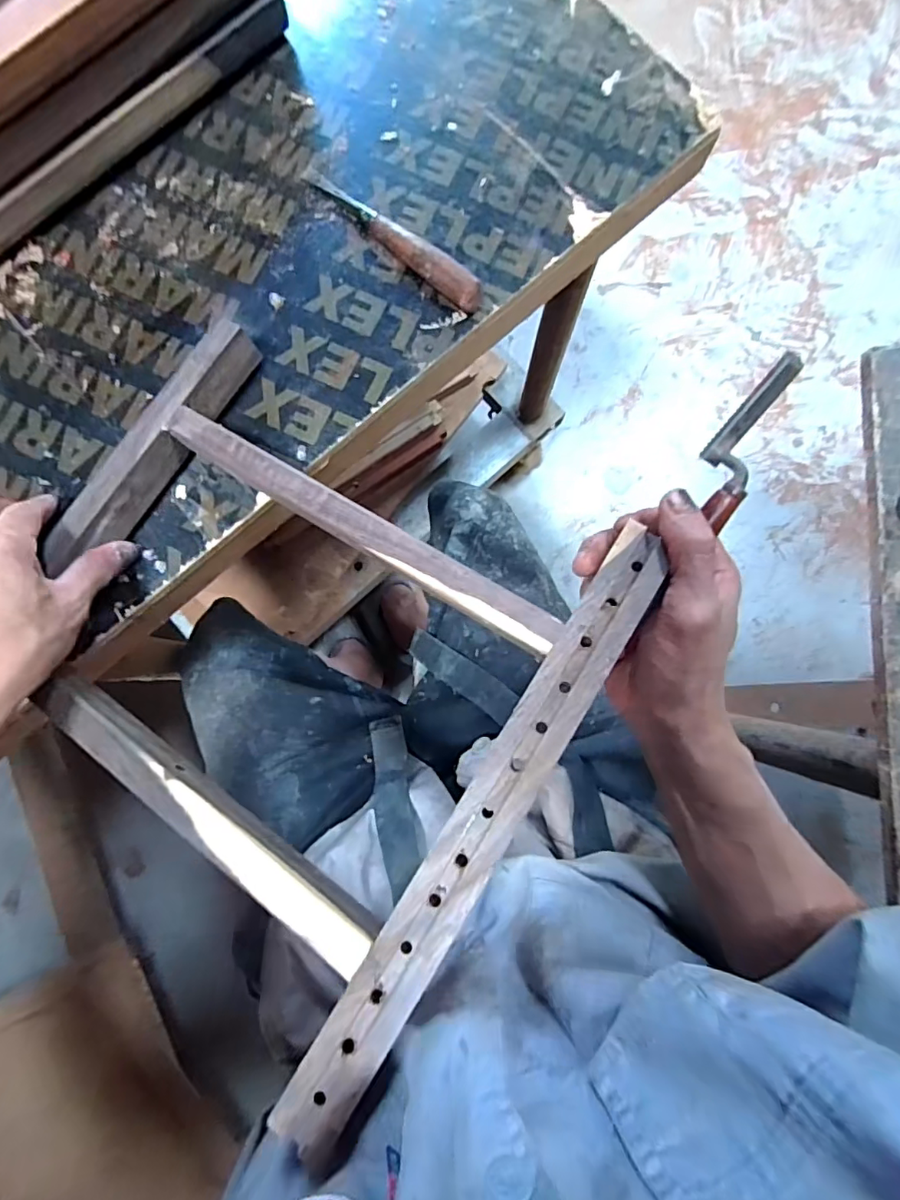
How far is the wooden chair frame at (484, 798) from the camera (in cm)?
29.5
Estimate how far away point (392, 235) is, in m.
0.376
